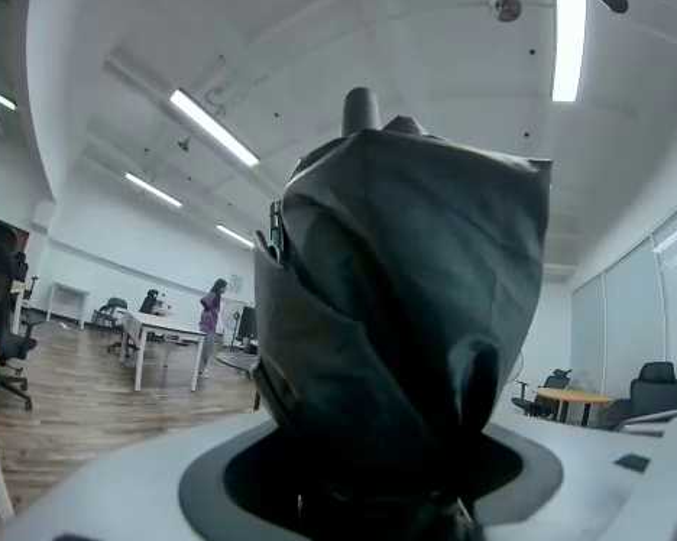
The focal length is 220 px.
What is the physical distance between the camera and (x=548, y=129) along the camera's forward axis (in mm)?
1784

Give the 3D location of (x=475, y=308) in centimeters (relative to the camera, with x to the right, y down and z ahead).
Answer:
(4.2, 1.1, 5.9)

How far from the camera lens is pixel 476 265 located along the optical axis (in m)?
0.060

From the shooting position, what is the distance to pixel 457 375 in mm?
59

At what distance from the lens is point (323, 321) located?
0.231ft

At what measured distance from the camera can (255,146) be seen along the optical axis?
3534 mm

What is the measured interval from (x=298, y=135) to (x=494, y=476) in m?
3.911

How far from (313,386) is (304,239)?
0.169ft

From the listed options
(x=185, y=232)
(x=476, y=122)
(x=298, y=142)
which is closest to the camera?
(x=476, y=122)

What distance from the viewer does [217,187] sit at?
180.37 inches

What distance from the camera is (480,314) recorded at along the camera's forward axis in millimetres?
59

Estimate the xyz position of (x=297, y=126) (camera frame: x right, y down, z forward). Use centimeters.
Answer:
(-66.5, -215.8, 305.9)

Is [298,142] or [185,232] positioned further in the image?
[185,232]

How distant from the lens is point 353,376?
67 mm

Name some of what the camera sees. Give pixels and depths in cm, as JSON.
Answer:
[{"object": "umbrella", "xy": [398, 349], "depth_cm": 6.6}]

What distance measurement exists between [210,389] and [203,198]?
13.951 ft

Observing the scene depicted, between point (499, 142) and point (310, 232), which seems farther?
point (499, 142)

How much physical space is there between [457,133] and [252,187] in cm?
388.1
